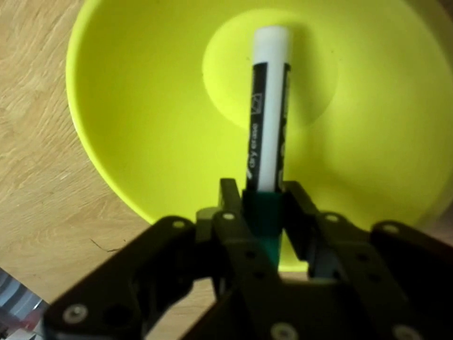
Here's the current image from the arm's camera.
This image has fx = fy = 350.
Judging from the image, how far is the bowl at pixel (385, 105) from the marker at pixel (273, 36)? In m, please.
0.058

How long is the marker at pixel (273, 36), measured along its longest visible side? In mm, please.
75

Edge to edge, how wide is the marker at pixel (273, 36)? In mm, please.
16

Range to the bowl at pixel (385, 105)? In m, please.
0.152

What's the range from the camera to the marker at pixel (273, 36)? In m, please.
0.156

